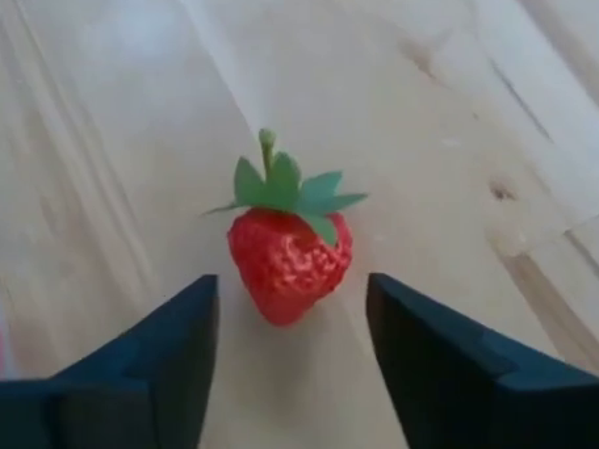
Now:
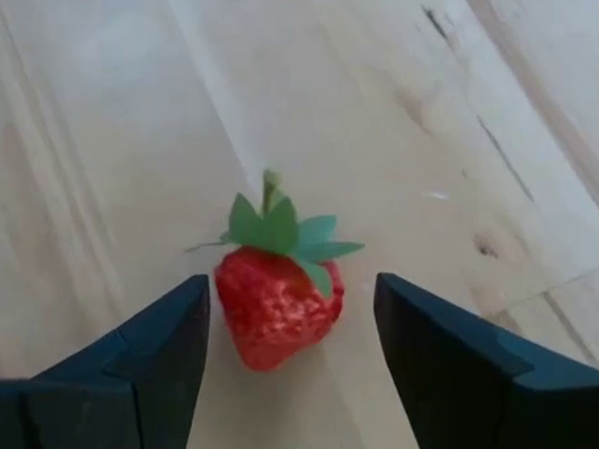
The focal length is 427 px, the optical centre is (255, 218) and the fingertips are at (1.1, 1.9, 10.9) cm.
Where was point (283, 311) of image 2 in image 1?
[291, 264]
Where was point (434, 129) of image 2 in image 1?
[442, 76]
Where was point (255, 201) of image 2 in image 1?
[258, 162]
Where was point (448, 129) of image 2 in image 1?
[458, 74]
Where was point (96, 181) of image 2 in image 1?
[119, 163]
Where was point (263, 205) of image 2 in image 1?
[264, 165]
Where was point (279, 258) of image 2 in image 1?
[286, 216]
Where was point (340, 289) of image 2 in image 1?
[348, 240]
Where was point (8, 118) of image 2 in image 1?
[33, 109]
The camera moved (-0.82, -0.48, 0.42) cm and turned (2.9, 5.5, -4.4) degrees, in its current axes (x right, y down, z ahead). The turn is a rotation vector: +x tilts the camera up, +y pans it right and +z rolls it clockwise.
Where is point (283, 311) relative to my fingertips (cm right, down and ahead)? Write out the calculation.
Same point in image 1: (291, 264)
Lens distortion: small
Corrected for the turn = (291, 264) rotated by (-2.9, -5.5, 4.4) degrees = (246, 287)
Parallax in x = 246 - 283 = -37 px
Pixels from centre = 246 - 255 = -9 px
Depth = (focal length * move right - pixels from centre * move ahead) / parallax = (427 * (-0.82) - (-9) * 0.42) / (-37) = (-350.14 - (-3.78)) / (-37) = -346.36 / (-37) = 9.4 cm
Right of the camera = (x - centre x) * depth / focal length = (283 - 255) * 9.4 / 427 = 0.6 cm
Down from the camera = (y - centre y) * depth / focal length = (311 - 218) * 9.4 / 427 = 2.0 cm
Offset = (right, down, depth) - fingertips = (0.6, 2.0, 9.4) - (1.1, 1.9, 10.9) = (-0.5, 0.1, -1.5) cm
Would closing now pinch that exact spot? yes
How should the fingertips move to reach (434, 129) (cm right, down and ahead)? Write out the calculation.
Same point in image 1: (442, 76)
Lens distortion: small
Corrected for the turn = (442, 76) rotated by (-2.9, -5.5, 4.4) degrees = (402, 117)
Parallax in x = 402 - 434 = -32 px
Pixels from centre = 402 - 255 = 147 px
Depth = (focal length * move right - pixels from centre * move ahead) / parallax = (427 * (-0.82) - 147 * 0.42) / (-32) = (-350.14 - 61.74) / (-32) = -411.88 / (-32) = 12.9 cm
Right of the camera = (x - centre x) * depth / focal length = (434 - 255) * 12.9 / 427 = 5.4 cm
Down from the camera = (y - centre y) * depth / focal length = (129 - 218) * 12.9 / 427 = -2.7 cm
Offset = (right, down, depth) - fingertips = (5.4, -2.7, 12.9) - (1.1, 1.9, 10.9) = (4.3, -4.6, 2.0) cm
Would closing now pinch that exact spot? no
